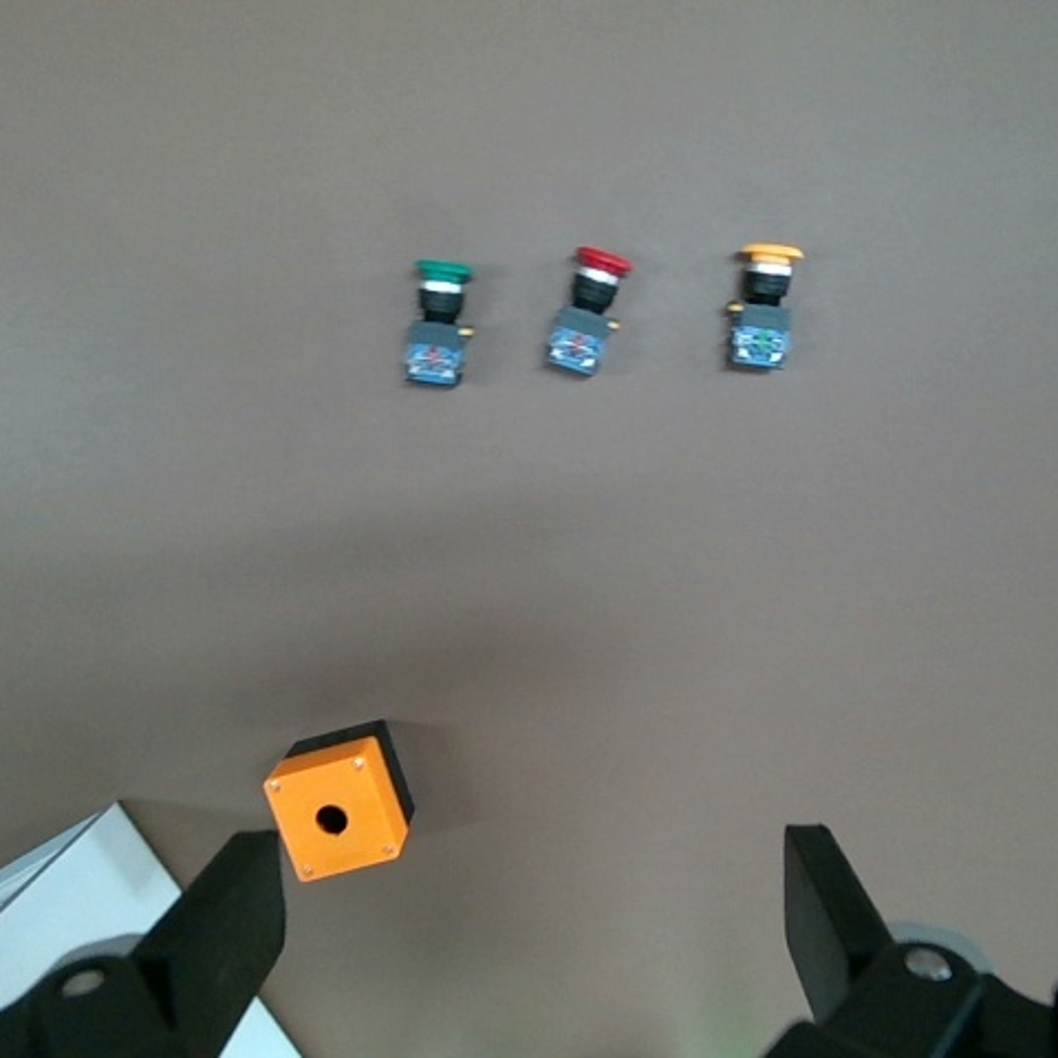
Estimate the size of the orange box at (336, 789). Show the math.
True span ~ 9.6 cm
Edge pixels: (320, 737), (360, 867)
Span in pixels = sqrt((360 - 320)**2 + (867 - 737)**2) = 136 px
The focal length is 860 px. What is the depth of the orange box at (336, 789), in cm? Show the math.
Distance from the camera = focal length * true span / span in pixels = 860 * 9.6 / 136 = 60.7 cm
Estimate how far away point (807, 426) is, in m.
0.59
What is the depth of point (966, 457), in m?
0.59
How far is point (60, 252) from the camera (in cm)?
56.4
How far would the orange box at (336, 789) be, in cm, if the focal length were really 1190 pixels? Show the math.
Distance from the camera = focal length * true span / span in pixels = 1190 * 9.6 / 136 = 84.0 cm
